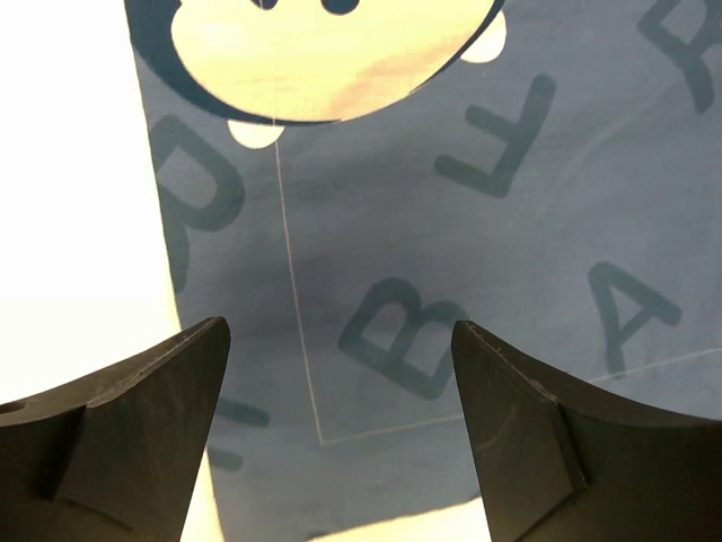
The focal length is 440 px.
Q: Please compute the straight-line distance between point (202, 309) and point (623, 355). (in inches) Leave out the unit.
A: 8.1
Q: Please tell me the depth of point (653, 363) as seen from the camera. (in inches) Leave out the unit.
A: 8.9
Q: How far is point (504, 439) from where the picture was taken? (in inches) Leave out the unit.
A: 3.9
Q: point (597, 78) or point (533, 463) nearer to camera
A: point (533, 463)
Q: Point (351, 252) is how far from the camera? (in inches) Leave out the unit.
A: 7.4
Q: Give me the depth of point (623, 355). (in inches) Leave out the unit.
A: 8.8
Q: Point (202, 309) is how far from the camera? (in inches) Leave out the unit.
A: 7.2
